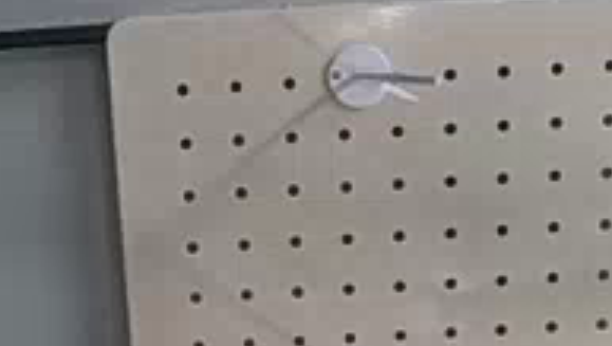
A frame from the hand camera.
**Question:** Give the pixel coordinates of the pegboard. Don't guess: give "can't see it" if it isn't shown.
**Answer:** <483, 252>

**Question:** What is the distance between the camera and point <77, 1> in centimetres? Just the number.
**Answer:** 38.5

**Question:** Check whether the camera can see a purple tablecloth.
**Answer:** No.

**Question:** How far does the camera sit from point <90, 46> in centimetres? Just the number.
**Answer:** 39.0

